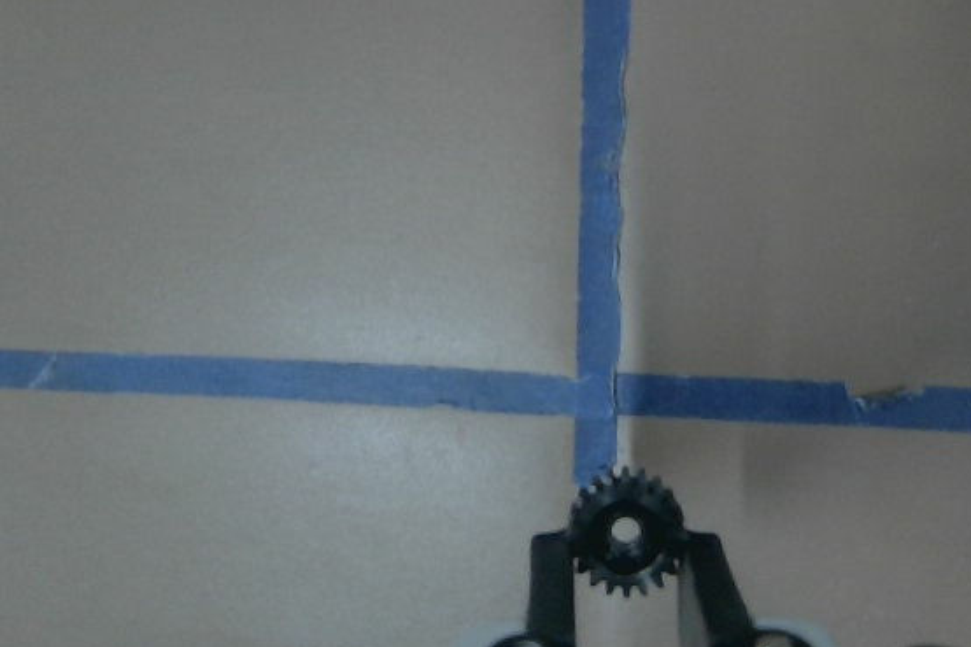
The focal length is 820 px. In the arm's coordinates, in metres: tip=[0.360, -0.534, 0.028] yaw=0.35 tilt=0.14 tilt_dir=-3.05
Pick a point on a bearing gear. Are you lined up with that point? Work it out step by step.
Bearing gear: at (619, 539)
Where the gripper would land: (624, 584)
Offset right in the image ≈ -0.001 m
Offset up in the image ≈ 0.010 m
Image right, in the arm's axes = (cos(yaw), sin(yaw)) = (cos(0.35), sin(0.35)) = (0.939, 0.343)
Image up, in the arm's axes = (-sin(yaw), cos(yaw)) = (-0.343, 0.939)
Move = offset right * image right + offset up * image up = -0.001 * (0.939, 0.343) + 0.010 * (-0.343, 0.939) = (-0.004, 0.009) m
New position = tip + move = (0.360, -0.534) + (-0.004, 0.009) = (0.356, -0.525) m
Distance to move = sqrt((-0.004)^2 + 0.009^2) = 0.010 m
Lined up (within 0.02 m)? 0.010 < 0.02, so yes
